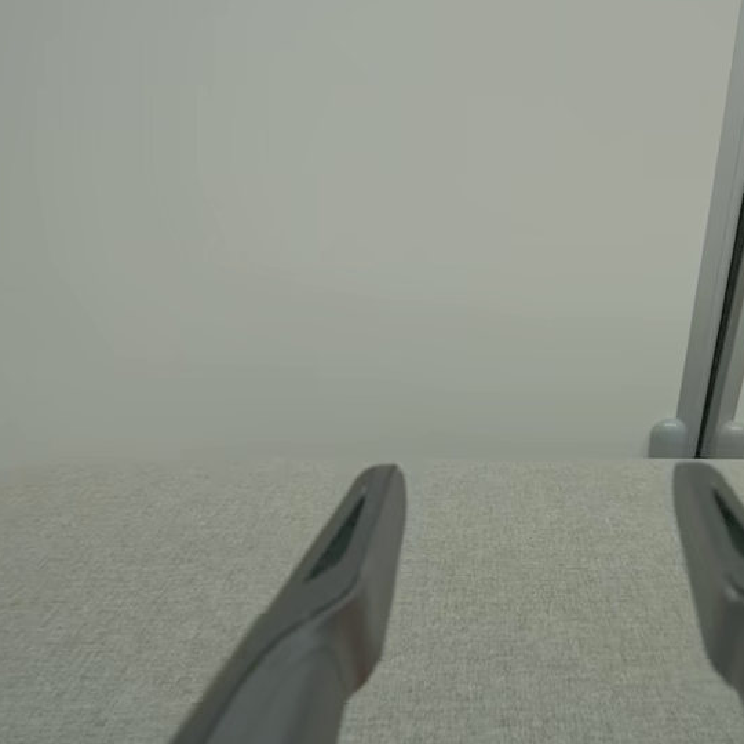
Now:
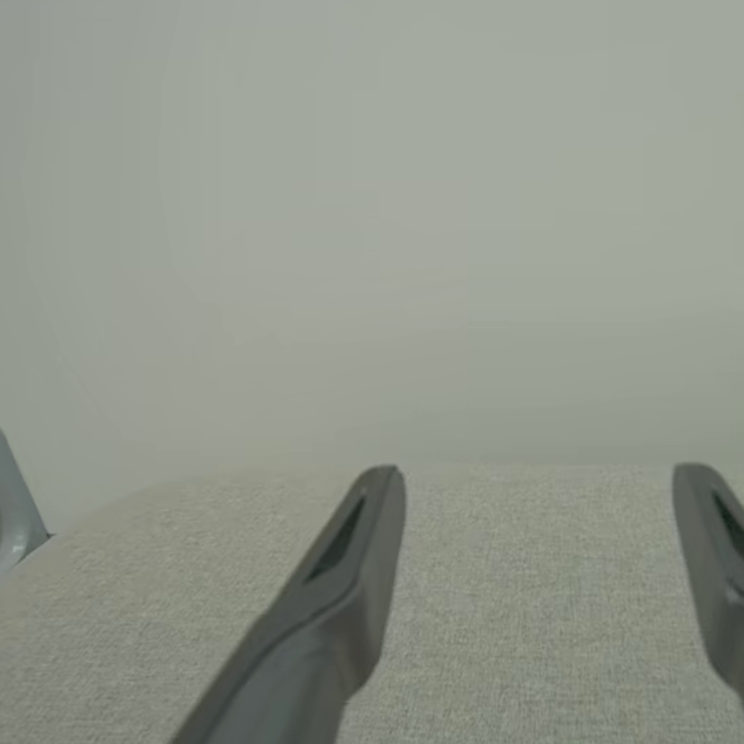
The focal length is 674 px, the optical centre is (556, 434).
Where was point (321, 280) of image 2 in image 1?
[154, 255]
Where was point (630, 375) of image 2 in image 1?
[494, 366]
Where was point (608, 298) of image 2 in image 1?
[469, 286]
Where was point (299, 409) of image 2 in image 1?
[132, 397]
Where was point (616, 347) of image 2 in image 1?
[479, 337]
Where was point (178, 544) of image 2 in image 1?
out of view
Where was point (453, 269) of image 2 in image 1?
[303, 248]
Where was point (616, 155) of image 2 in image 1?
[476, 136]
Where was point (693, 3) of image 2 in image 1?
out of view
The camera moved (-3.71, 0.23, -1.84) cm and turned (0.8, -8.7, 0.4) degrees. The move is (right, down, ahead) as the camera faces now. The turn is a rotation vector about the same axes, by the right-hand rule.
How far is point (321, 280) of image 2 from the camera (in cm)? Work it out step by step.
Same point in image 1: (154, 255)
Lens distortion: too large to triangulate
Estimated depth ~ 69.5 cm
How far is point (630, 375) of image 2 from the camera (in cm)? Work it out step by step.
Same point in image 1: (494, 366)
Lens distortion: small
With the camera's turn undone = (494, 366) rotated by (-0.8, 8.7, -0.4) degrees = (596, 376)
Shift in x = 596 - 630 = -34 px
Pixels from centre = 596 - 556 = 40 px
Depth = (focal length * move right - pixels from centre * move ahead) / shift = (674 * (-3.71) - 40 * (-1.84)) / (-34) = (-2500.54 - (-73.6)) / (-34) = -2426.94 / (-34) = 71.4 cm
